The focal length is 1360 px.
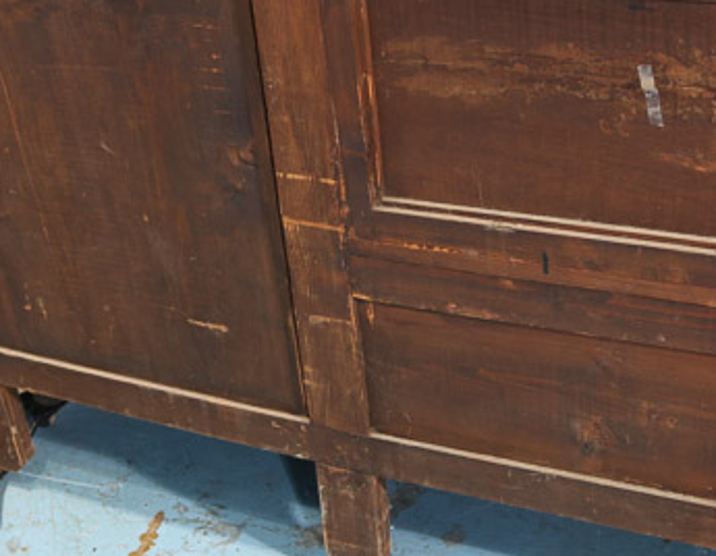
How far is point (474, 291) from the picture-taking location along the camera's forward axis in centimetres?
155

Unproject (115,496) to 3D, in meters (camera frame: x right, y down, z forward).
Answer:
(-0.36, 0.32, 2.04)

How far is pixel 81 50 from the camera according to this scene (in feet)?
5.36

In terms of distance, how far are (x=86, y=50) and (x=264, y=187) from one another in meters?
0.27

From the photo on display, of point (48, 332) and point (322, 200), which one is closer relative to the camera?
point (322, 200)

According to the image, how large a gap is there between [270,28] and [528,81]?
0.29m

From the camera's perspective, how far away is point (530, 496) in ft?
5.48

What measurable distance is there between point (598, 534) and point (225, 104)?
0.80 metres

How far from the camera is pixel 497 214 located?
4.93 ft

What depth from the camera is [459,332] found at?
1.61 meters

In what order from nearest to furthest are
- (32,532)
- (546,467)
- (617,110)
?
1. (617,110)
2. (546,467)
3. (32,532)

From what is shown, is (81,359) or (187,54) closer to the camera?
(187,54)

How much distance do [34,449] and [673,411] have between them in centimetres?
107

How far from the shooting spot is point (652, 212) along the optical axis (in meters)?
1.43

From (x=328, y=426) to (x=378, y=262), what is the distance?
0.26 metres

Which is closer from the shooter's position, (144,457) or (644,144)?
(644,144)

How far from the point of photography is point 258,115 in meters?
1.57

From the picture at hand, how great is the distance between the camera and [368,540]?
182 centimetres

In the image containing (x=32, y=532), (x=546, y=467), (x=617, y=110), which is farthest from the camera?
(x=32, y=532)

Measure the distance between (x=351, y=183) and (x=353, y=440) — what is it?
0.37 metres

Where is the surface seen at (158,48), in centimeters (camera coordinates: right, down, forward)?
(-23, -27, 158)

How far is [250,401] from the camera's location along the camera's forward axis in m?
1.81

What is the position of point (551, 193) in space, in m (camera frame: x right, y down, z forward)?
(0.21, -0.09, 1.47)
